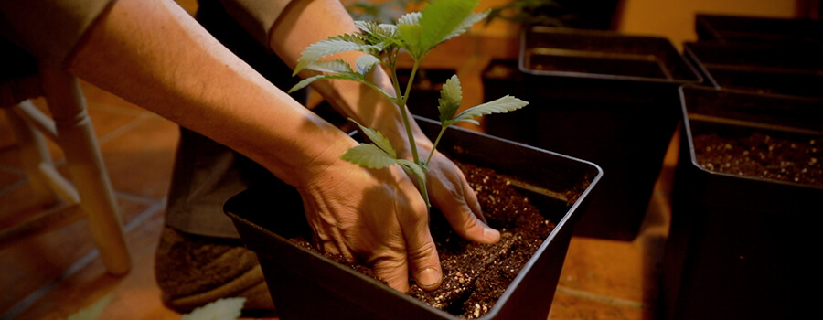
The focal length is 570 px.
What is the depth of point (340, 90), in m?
0.605
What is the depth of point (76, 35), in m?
0.412
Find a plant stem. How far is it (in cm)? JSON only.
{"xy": [408, 122], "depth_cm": 49.6}
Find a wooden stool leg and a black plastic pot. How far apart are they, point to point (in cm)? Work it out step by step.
Wooden stool leg: at (86, 166), depth: about 80.7 cm
Black plastic pot: at (596, 112), depth: about 83.0 cm
Offset in the image plane: about 73.7 cm
Depth offset = 83.0 - 80.7 = 2.3 cm
Distance = sqrt(offset in the image plane^2 + depth offset^2) = sqrt(73.7^2 + 2.3^2) = 73.7 cm
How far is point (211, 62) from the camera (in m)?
0.459
